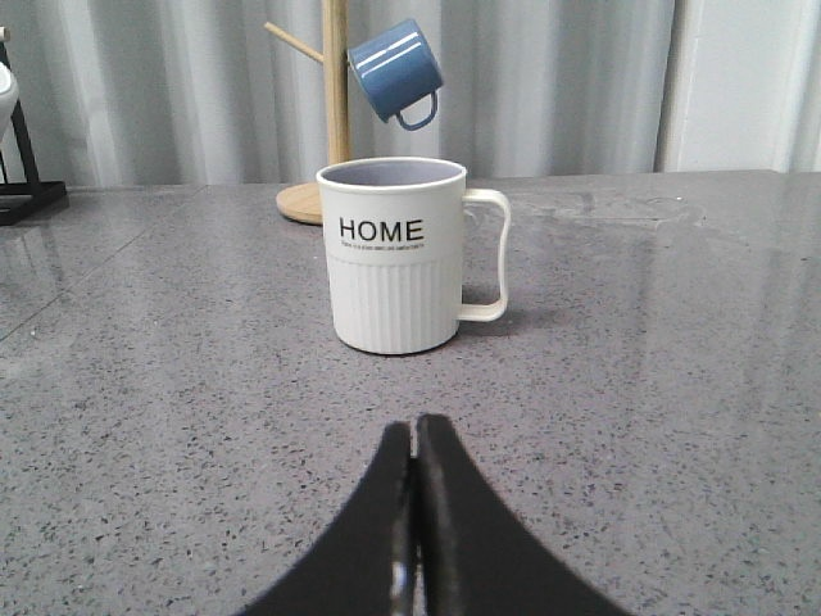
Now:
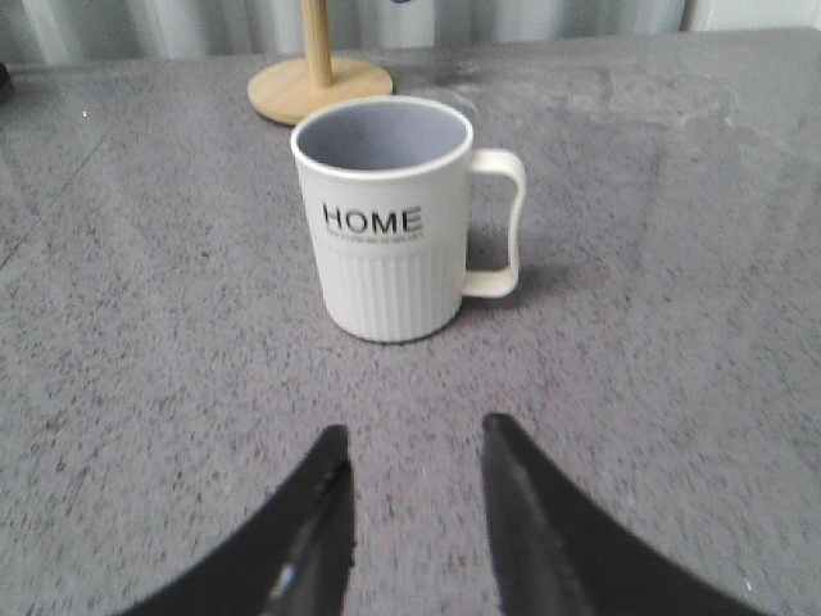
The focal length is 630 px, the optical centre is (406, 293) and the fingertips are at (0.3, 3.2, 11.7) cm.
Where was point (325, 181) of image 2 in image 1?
[342, 195]
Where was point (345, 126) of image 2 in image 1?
[361, 173]
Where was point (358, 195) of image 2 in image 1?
[370, 206]
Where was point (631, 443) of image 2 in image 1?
[610, 421]
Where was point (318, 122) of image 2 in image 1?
[339, 168]
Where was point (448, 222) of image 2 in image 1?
[445, 239]
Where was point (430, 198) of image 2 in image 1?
[430, 211]
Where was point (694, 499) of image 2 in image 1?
[668, 458]
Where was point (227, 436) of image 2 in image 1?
[240, 414]
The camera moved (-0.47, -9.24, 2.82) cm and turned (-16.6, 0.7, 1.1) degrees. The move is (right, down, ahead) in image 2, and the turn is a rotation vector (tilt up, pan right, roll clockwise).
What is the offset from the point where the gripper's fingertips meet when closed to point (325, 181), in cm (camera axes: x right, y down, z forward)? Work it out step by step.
In image 1: (342, 195)
Lens distortion: small
With the camera's turn undone = (342, 195) rotated by (16.6, -0.7, -1.1) degrees = (324, -5)
Parallax in y = -5 - 181 = -186 px
Pixels from centre = -5 - 293 = -298 px
Depth = (focal length * move down - pixels from centre * move ahead) / parallax = (630 * (-9.24) - (-298) * 2.82) / (-186) = (-5821.2 - (-840.36)) / (-186) = -4980.84 / (-186) = 26.8 cm
Right of the camera = (x - centre x) * depth / focal length = (325 - 406) * 26.8 / 630 = -3.4 cm
Down from the camera = (y - centre y) * depth / focal length = (181 - 293) * 26.8 / 630 = -4.8 cm
From the fingertips = (right, down, depth) - fingertips = (-3.4, -4.8, 26.8) - (0.3, 3.2, 11.7) = (-3.7, -8.0, 15.1) cm
Between the fingers? no
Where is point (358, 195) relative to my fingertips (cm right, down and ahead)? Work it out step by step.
In image 1: (370, 206)
Lens distortion: small
With the camera's turn undone = (370, 206) rotated by (16.6, -0.7, -1.1) degrees = (355, 7)
Parallax in y = 7 - 195 = -188 px
Pixels from centre = 7 - 293 = -286 px
Depth = (focal length * move down - pixels from centre * move ahead) / parallax = (630 * (-9.24) - (-286) * 2.82) / (-188) = (-5821.2 - (-806.52)) / (-188) = -5014.68 / (-188) = 26.7 cm
Right of the camera = (x - centre x) * depth / focal length = (358 - 406) * 26.7 / 630 = -2.0 cm
Down from the camera = (y - centre y) * depth / focal length = (195 - 293) * 26.7 / 630 = -4.2 cm
From the fingertips = (right, down, depth) - fingertips = (-2.0, -4.2, 26.7) - (0.3, 3.2, 11.7) = (-2.3, -7.4, 15.0) cm
Between the fingers? no
